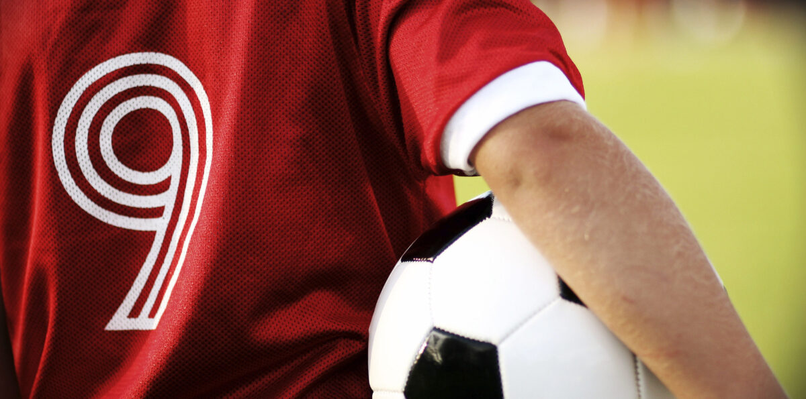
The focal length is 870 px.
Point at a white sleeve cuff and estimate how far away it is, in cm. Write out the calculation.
Location: (501, 108)
Endpoints: (440, 149), (559, 69)
Size in the image = √((559 − 440)² + (149 − 69)²) = 143 px
Real size ≈ 7.6 cm
Depth = focal length × real size / size in the image = 870 × 7.6 / 143 = 46.2 cm
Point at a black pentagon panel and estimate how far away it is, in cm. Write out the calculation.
Location: (449, 229)
Endpoints: (401, 261), (492, 198)
Size in the image = √((492 − 401)² + (261 − 198)²) = 111 px
Real size ≈ 7.3 cm
Depth = focal length × real size / size in the image = 870 × 7.3 / 111 = 57.2 cm
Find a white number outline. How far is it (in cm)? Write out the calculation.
Location: (140, 176)
Endpoints: (129, 55), (152, 327)
Size in the image = √((152 − 129)² + (327 − 55)²) = 273 px
Real size ≈ 17.3 cm
Depth = focal length × real size / size in the image = 870 × 17.3 / 273 = 55.1 cm
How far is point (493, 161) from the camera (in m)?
0.462
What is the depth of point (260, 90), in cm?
52.7
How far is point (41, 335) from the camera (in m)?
0.576
